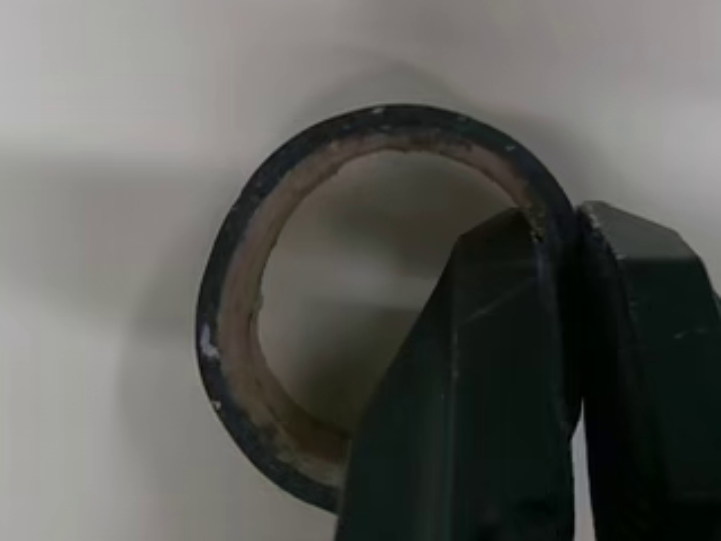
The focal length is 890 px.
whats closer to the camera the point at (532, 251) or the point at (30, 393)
point at (532, 251)

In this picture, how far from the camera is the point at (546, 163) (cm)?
10

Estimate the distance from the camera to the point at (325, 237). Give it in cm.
10

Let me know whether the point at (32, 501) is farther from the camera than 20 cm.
no

